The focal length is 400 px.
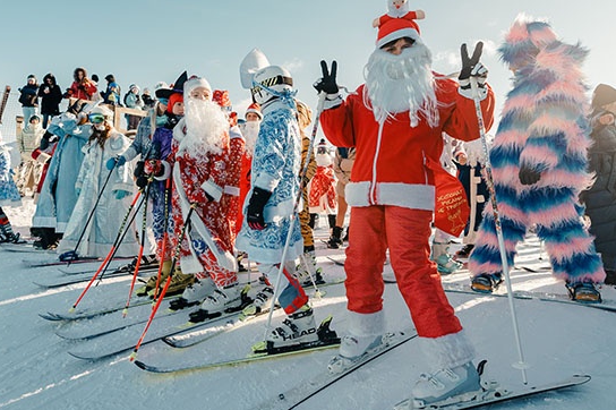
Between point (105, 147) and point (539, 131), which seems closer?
point (539, 131)

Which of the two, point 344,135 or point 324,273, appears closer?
point 344,135

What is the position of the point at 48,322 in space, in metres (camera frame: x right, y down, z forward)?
(-2.22, 0.99, 3.38)

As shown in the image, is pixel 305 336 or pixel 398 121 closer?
pixel 398 121

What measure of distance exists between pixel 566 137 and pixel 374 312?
2.05 meters

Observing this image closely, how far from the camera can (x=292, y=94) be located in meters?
2.80

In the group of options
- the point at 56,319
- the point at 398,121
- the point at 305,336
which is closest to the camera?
the point at 398,121

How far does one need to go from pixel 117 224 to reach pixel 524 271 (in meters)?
5.30

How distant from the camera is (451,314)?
1919 millimetres

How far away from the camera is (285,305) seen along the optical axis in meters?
2.73

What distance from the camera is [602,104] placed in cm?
371

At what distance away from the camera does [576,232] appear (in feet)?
10.0

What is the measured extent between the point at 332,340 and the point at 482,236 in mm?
1620

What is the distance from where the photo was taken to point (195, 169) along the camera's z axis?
3562 mm

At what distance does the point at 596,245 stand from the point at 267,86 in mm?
3281

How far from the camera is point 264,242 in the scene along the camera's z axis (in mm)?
2744

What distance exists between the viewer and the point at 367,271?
2.19 m

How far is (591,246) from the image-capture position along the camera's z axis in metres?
3.10

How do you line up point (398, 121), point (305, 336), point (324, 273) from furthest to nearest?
point (324, 273)
point (305, 336)
point (398, 121)

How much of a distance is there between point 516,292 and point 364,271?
173 cm

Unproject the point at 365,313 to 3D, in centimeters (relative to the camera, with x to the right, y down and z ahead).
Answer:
(31, 59, 224)

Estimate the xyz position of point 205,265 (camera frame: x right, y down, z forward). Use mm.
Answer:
(-921, 536, 3569)

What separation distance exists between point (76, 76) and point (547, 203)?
41.5 feet
